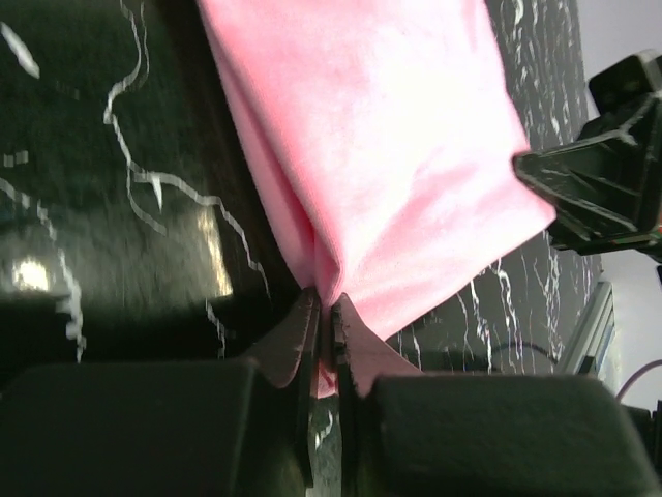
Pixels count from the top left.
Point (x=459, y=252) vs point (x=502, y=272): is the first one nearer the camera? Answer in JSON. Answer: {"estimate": true}
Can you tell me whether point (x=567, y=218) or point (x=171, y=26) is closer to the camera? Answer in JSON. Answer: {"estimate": "point (x=171, y=26)"}
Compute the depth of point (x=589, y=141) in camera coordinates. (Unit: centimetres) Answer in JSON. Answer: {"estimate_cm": 24.7}
